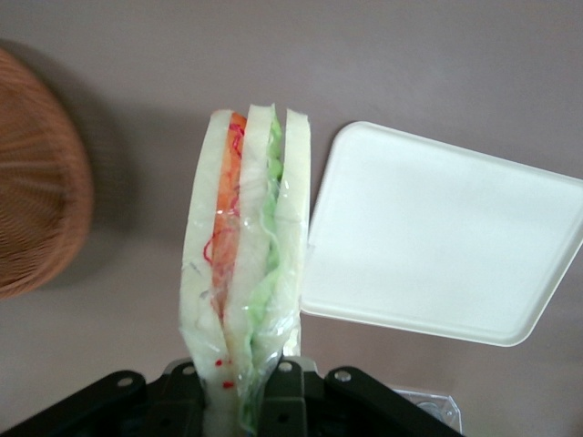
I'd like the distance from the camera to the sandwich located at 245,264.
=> about 11.8 centimeters
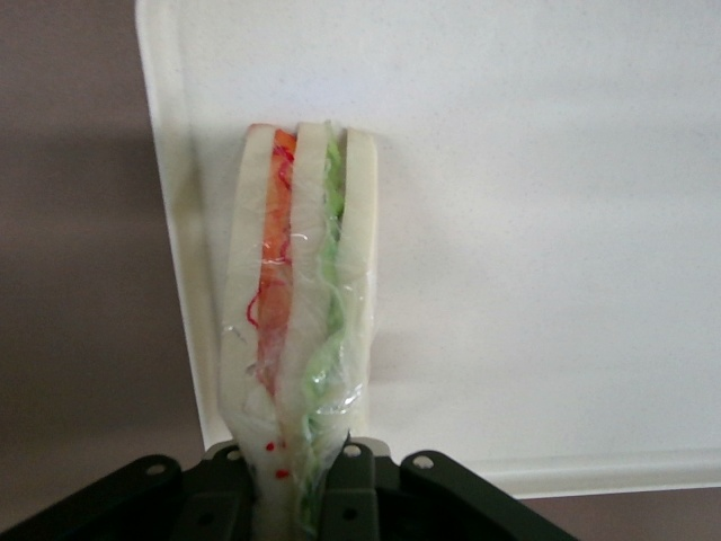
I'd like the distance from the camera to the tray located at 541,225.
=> about 19.9 centimeters
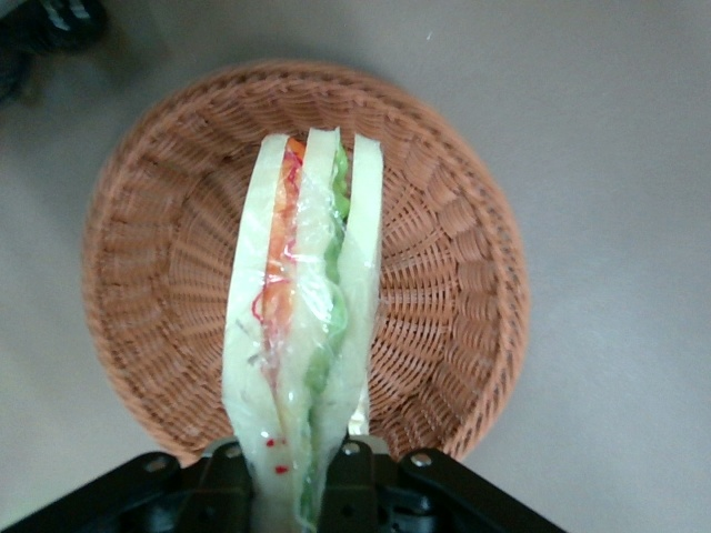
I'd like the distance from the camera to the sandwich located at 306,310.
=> about 11.8 centimeters
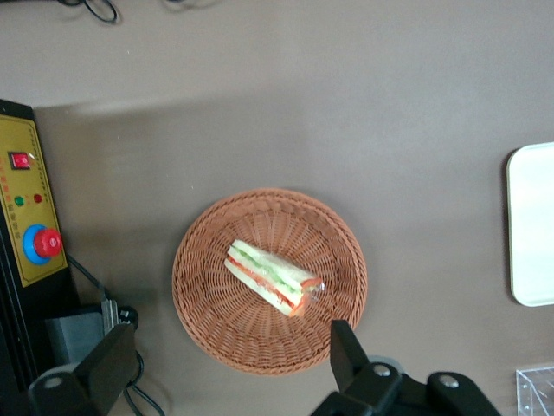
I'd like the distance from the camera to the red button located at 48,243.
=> about 49.4 centimeters
